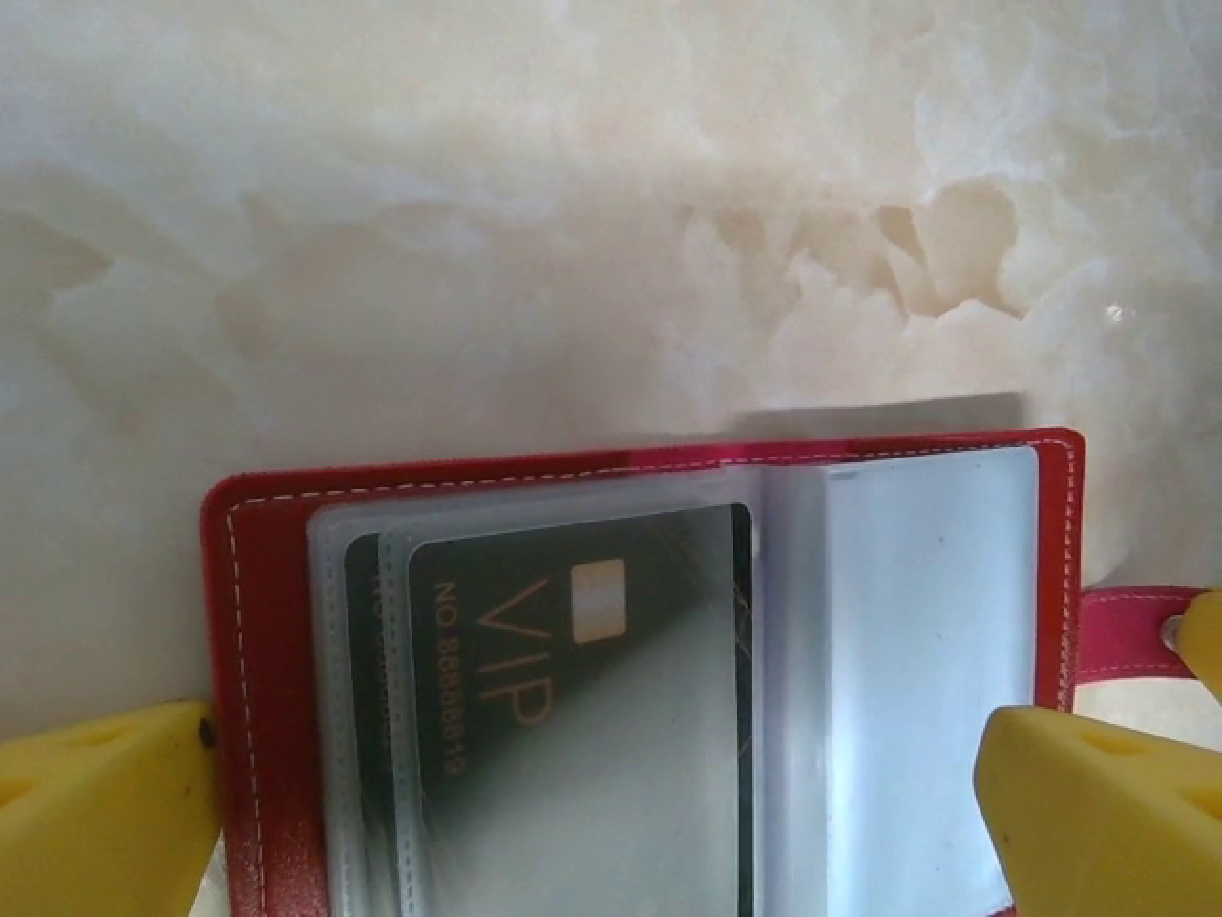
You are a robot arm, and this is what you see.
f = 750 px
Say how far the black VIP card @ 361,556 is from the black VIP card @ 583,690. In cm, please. 3.5 cm
